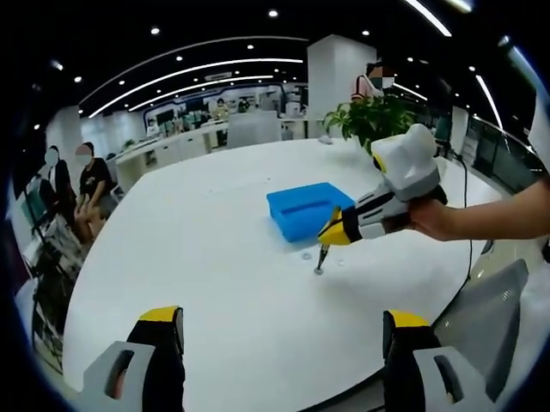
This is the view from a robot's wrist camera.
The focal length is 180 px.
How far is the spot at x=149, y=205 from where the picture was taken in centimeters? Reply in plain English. About 52.2 cm from the camera.
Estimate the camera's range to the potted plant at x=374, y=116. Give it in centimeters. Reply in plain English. It's roughly 52.3 cm from the lens.
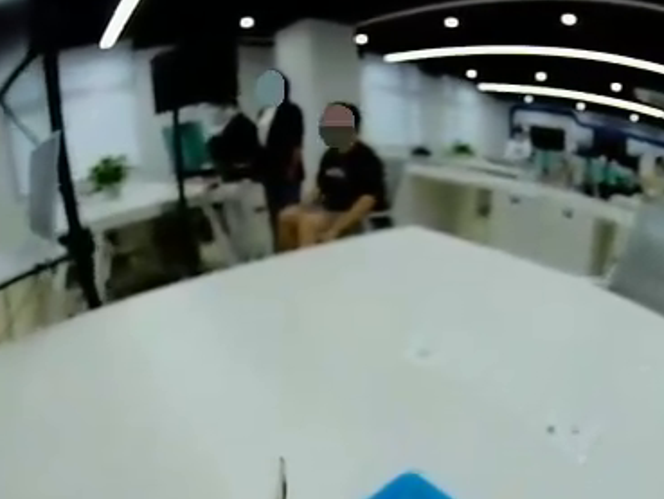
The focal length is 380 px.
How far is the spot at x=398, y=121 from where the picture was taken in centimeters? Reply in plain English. About 515.5 cm from the camera.
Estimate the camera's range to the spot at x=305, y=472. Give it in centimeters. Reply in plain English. It's roughly 29.4 cm from the lens.
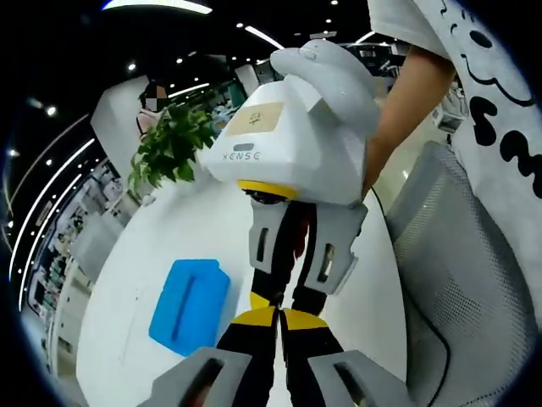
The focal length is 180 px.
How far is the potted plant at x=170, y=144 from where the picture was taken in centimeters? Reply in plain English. About 43.6 cm from the camera.
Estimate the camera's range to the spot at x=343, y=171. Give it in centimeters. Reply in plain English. It's roughly 6.3 cm from the lens.
